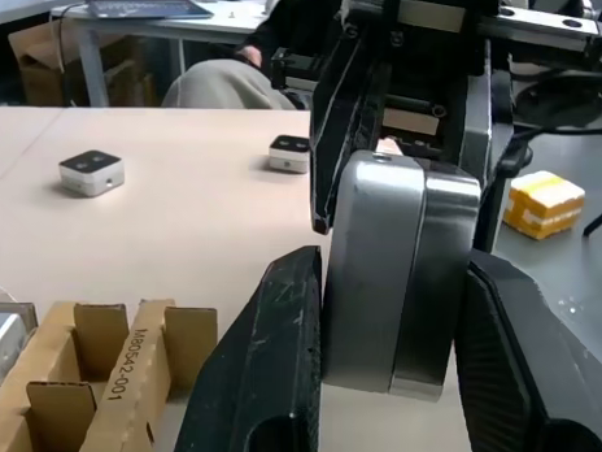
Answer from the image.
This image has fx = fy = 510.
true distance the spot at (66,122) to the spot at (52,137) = 4.4 cm.
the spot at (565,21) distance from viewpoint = 14.9 cm.
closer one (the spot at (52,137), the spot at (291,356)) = The spot at (291,356).
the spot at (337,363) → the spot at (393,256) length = 2.1 cm.
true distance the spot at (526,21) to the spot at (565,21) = 1.4 cm.
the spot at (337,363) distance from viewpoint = 8.9 cm.
